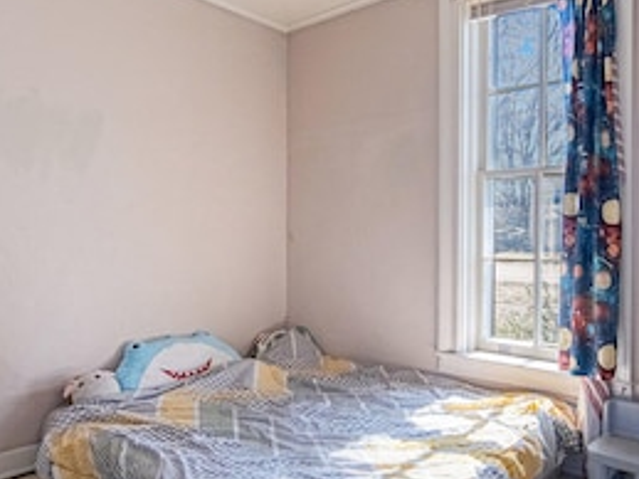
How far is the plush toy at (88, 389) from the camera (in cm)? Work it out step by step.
Endpoints: (62, 394), (121, 388)
Actual size ≈ 30.6 cm
Apparent size = √((121 − 62)² + (394 − 388)²) = 59 px
Focal length ≈ 560 px
Depth = focal length × actual size ÷ apparent size = 560 × 30.6 ÷ 59 = 290.4 cm
